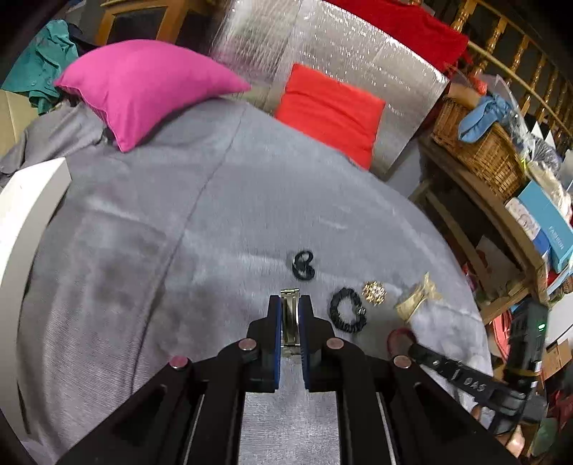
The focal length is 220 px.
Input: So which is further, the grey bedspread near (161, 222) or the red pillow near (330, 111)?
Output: red pillow
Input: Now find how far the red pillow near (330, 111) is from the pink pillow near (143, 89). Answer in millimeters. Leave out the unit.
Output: 628
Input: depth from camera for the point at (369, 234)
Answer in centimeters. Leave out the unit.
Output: 40.0
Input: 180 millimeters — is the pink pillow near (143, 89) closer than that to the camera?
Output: no
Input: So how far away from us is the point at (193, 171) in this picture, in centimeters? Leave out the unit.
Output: 33.0
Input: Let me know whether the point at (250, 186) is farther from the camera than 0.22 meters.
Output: yes
